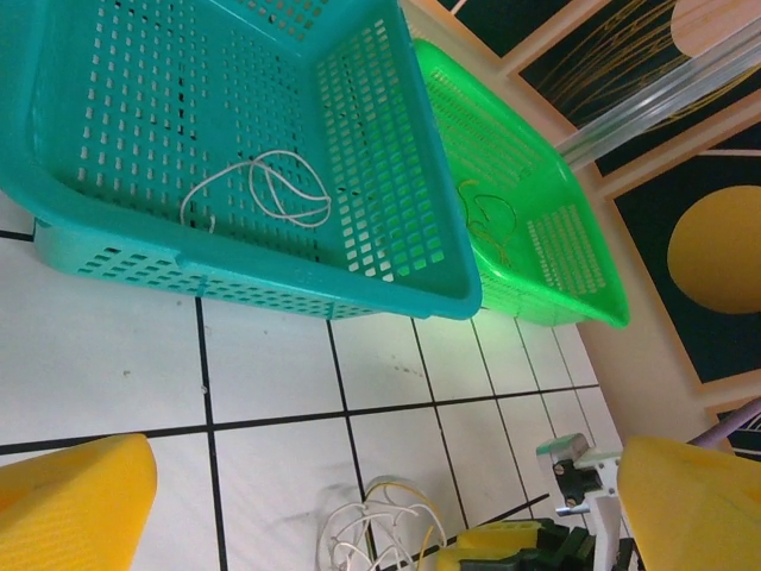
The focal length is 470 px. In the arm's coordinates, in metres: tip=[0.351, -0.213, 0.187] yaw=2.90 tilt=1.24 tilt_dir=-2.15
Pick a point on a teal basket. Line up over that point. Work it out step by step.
Teal basket: at (133, 98)
Where the gripper would land: (86, 549)
Offset right in the image ≈ -0.065 m (measured parallel to the ground, though from here the point appears right of the landing spot)
Offset up in the image ≈ 0.250 m
Image right, in the arm's axes = (cos(yaw), sin(yaw)) = (cos(2.90), sin(2.90)) = (-0.971, 0.239)
Image up, in the arm's axes = (-sin(yaw), cos(yaw)) = (-0.239, -0.971)
Move = offset right · image right + offset up · image up = -0.065 · (-0.971, 0.239) + 0.250 · (-0.239, -0.971) = (0.003, -0.258) m
New position = tip + move = (0.351, -0.213) + (0.003, -0.258) = (0.354, -0.471) m
Length of the move = √(0.003² + (-0.258)²) = 0.258 m
Lined up to begin with (within 0.02 m)? 0.258 ≥ 0.02, so no
